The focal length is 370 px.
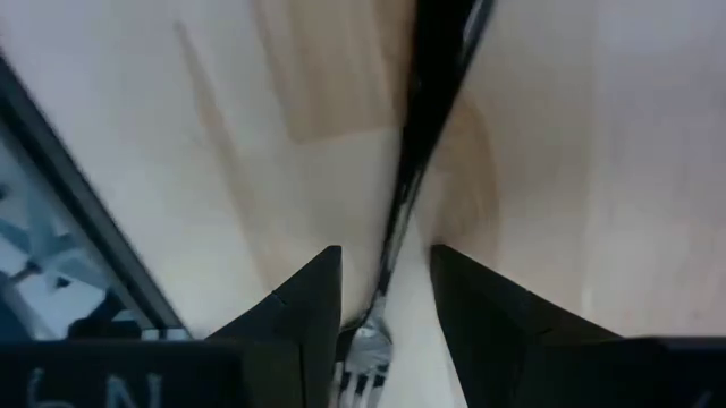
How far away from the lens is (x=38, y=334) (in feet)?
0.457

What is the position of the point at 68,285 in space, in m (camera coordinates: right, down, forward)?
(-0.101, 0.028, 0.126)

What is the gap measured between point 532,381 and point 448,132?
0.180 feet

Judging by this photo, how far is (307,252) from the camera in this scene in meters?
0.116

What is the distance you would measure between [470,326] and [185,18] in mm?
95

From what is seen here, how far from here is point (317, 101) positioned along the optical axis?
0.090 meters

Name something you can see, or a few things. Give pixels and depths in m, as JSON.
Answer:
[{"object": "black fork", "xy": [395, 245], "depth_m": 0.109}]

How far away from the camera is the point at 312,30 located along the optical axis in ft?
0.267

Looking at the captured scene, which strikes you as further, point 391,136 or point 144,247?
point 144,247

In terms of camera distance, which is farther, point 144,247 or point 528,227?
point 144,247

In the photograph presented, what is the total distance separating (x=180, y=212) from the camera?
11.5 centimetres

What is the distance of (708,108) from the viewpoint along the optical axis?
0.253 feet

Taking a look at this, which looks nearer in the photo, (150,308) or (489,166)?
(489,166)

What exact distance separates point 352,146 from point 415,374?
9.3cm

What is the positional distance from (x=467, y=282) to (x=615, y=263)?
4.9cm

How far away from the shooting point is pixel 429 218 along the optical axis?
0.336 ft

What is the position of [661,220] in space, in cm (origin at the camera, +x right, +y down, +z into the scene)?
(7.5, 0.4, 9.2)

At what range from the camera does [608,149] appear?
0.085 meters
